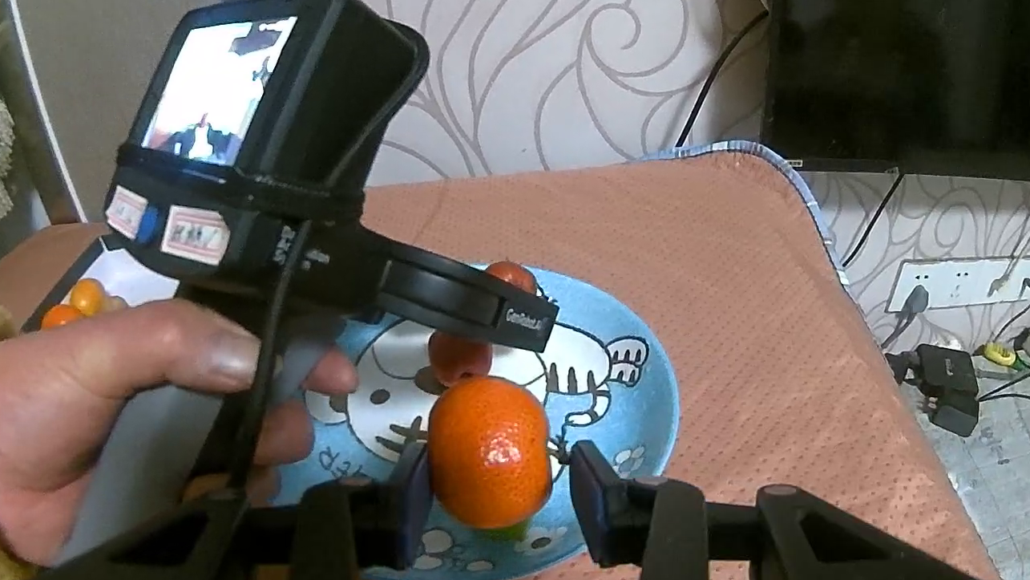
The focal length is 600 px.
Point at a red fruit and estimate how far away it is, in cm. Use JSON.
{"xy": [458, 358], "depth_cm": 29.6}
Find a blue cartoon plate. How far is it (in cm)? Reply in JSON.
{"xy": [624, 405], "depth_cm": 28.2}
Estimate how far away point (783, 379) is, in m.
0.30
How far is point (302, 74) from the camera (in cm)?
11.8
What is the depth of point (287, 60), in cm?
11.9
